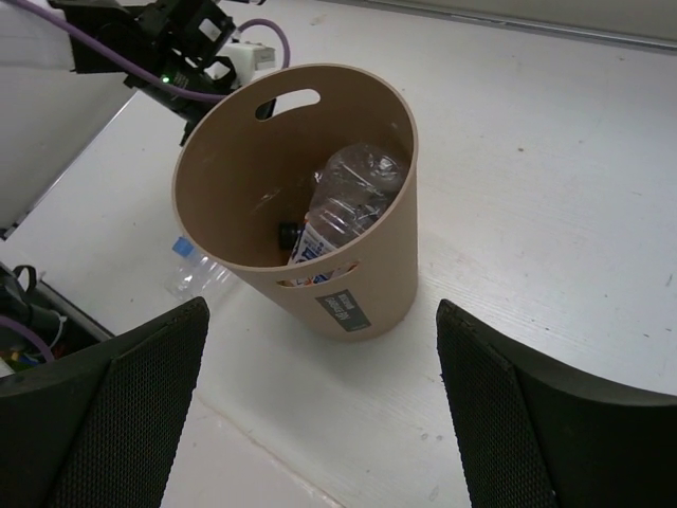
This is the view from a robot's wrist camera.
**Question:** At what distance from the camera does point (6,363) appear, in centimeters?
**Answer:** 56.9 cm

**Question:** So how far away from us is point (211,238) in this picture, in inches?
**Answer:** 13.6 in

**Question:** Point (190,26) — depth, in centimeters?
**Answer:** 41.5 cm

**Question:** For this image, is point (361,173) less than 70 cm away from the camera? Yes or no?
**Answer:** yes

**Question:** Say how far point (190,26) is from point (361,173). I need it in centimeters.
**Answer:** 25.5 cm

